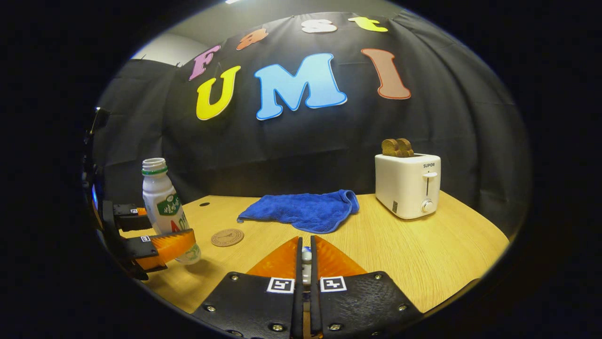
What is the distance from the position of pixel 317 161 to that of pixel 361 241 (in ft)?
1.161

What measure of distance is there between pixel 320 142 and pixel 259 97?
1.064 feet

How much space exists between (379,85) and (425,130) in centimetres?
27.6

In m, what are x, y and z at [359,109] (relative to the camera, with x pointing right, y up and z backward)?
(0.214, 0.261, -0.469)

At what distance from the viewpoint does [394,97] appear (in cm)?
43.5

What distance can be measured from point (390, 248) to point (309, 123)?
48.2cm

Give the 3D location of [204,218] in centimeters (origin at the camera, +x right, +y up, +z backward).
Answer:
(-33.5, -18.0, -43.3)

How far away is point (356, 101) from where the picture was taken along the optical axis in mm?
464

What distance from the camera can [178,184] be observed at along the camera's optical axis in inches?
26.00

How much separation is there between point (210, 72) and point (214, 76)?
0.074 m

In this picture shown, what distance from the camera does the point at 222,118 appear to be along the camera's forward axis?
0.570 m

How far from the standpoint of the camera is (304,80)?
0.477 meters

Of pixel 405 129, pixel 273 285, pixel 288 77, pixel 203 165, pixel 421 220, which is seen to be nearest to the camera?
pixel 273 285

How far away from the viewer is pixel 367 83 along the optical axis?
441 mm

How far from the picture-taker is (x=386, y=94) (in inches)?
17.26

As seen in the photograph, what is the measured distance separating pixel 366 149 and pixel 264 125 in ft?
1.285

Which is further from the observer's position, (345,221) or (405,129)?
(405,129)

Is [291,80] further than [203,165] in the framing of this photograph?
No

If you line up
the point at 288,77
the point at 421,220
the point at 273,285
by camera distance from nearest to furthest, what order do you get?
the point at 273,285 → the point at 421,220 → the point at 288,77

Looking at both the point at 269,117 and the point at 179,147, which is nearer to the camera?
the point at 269,117

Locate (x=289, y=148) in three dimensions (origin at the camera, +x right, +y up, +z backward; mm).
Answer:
(-37, 105, -542)

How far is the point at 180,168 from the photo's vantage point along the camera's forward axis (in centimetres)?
67.7

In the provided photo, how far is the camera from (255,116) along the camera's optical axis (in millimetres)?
541
